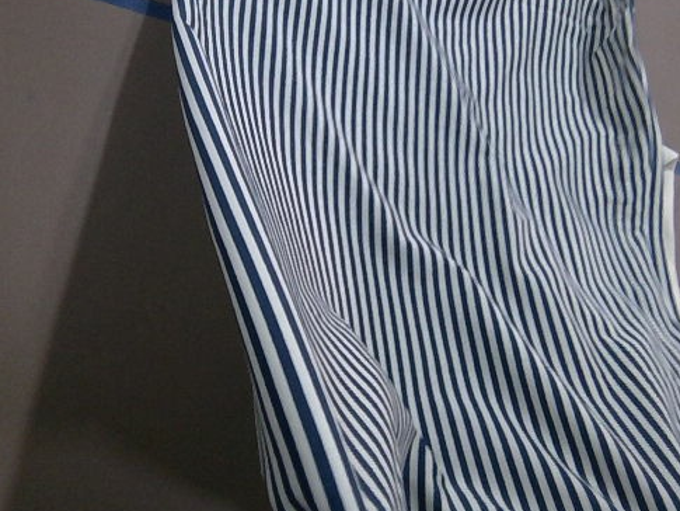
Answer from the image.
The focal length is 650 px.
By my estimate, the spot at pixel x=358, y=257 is 0.326 m from the camera.
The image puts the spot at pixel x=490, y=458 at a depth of 0.287 m.
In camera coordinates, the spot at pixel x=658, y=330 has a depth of 0.389 m.
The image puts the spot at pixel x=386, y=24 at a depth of 0.383 m.
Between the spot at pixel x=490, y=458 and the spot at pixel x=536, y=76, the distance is 0.257 m.
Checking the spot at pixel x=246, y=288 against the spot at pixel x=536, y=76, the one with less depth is the spot at pixel x=246, y=288.
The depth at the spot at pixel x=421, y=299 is 0.327 m.
